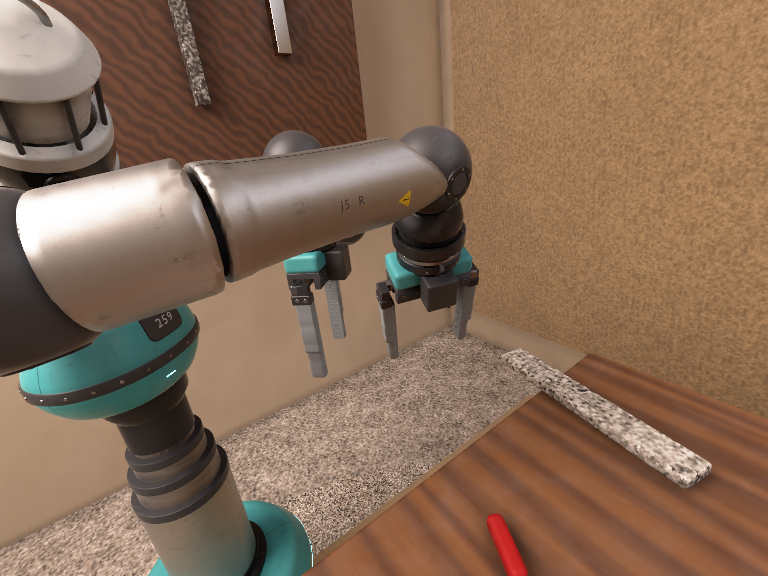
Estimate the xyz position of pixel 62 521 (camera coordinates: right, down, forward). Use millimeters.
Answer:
(-1200, 871, 1350)

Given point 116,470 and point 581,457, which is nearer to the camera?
point 581,457

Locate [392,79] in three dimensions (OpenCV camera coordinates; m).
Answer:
(0.040, -0.990, 1.718)

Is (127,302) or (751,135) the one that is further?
(751,135)

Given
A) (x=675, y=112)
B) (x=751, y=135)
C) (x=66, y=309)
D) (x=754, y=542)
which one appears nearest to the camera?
(x=66, y=309)

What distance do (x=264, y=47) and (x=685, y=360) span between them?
1.848 meters

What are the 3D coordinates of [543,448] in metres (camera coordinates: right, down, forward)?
(0.236, 0.238, 0.536)

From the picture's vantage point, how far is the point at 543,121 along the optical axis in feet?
4.759

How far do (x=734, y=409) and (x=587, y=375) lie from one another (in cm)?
20.3

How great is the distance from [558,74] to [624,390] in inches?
48.73

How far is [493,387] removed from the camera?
70.83 inches

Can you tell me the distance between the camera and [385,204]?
0.243 meters

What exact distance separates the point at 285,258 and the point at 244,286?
4.699ft

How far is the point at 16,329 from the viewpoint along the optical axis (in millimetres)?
151

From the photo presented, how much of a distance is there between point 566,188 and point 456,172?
1.402 meters

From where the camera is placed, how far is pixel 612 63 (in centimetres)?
120.9

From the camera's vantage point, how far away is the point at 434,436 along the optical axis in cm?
154.5

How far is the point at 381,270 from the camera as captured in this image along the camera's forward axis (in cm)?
196.3

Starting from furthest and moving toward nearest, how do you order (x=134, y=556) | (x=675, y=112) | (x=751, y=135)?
(x=134, y=556)
(x=675, y=112)
(x=751, y=135)

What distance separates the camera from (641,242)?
51.14 inches

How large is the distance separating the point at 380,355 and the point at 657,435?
1664mm

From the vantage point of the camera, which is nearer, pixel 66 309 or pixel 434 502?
pixel 66 309

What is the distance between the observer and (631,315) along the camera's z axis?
1.402m
